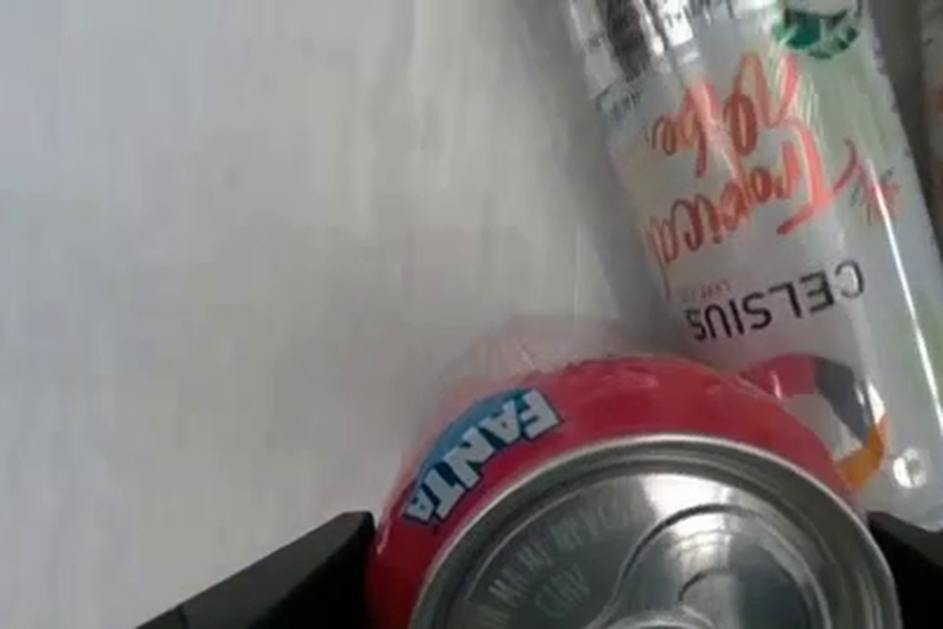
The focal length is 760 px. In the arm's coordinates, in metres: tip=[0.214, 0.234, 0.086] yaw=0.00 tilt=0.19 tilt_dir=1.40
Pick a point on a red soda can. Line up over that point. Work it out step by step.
Red soda can: at (636, 620)
Spot straight below the gripper: (623, 553)
Error right in the picture ≈ -0.002 m
Error up in the picture ≈ 0.003 m
Picture right, in the arm's axes = (cos(yaw), sin(yaw)) = (cos(0.00), sin(0.00)) = (1.000, 0.000)
Picture up, in the arm's axes = (-sin(yaw), cos(yaw)) = (0.000, 1.000)
Move = error right * picture right + error up * picture up = -0.002 * (1.000, 0.000) + 0.003 * (0.000, 1.000) = (-0.002, 0.003) m
Target = tip + move = (0.214, 0.234) + (-0.002, 0.003) = (0.212, 0.237) m
Length of the move = sqrt((-0.002)^2 + 0.003^2) = 0.004 m
Lined up before moving (within 0.02 m)? 0.004 < 0.02, so yes
